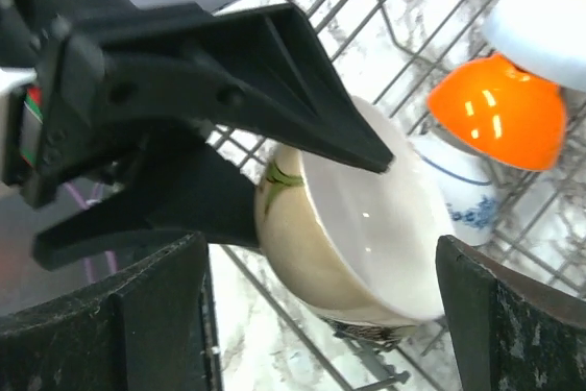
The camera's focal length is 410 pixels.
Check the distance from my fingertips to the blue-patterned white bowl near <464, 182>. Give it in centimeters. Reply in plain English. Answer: approx 17.7 cm
